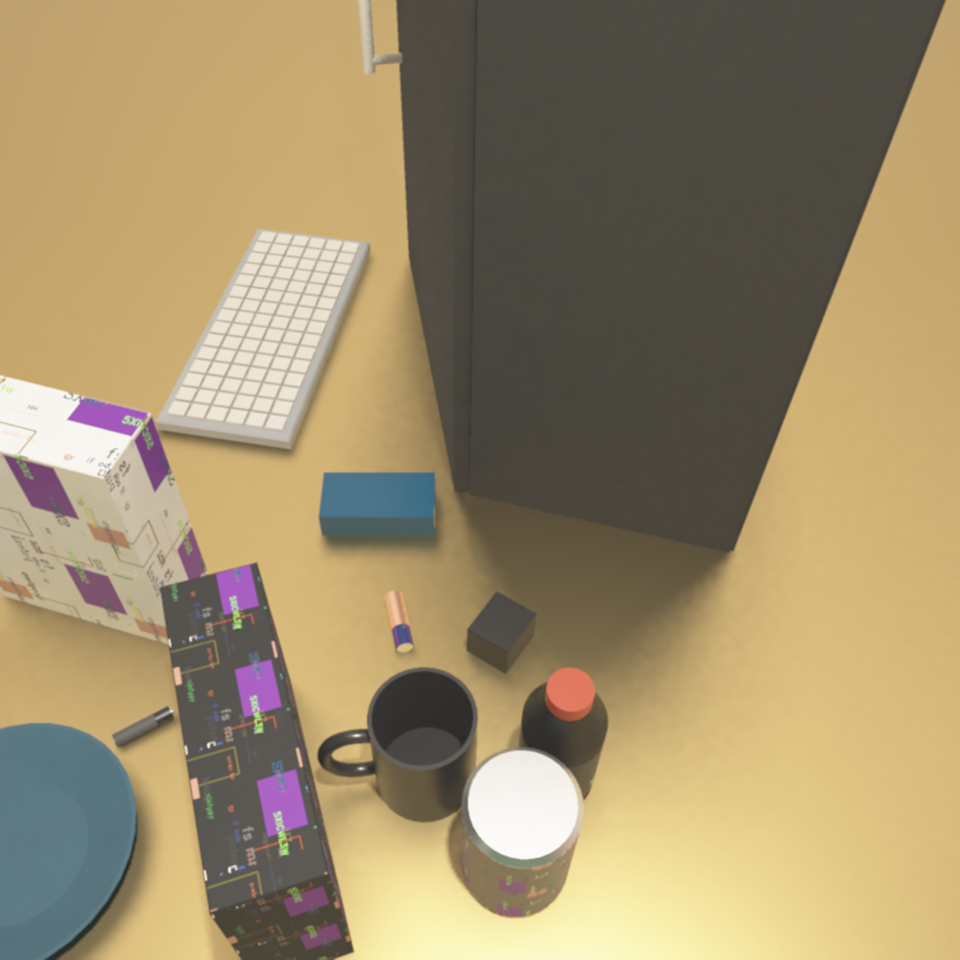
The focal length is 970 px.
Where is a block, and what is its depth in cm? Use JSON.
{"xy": [500, 632], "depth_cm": 74.3}
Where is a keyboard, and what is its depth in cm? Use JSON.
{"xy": [267, 341], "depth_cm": 97.2}
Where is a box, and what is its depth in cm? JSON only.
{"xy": [89, 510], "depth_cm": 64.0}
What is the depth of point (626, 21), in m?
0.519
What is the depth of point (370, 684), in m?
0.752
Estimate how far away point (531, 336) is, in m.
0.708
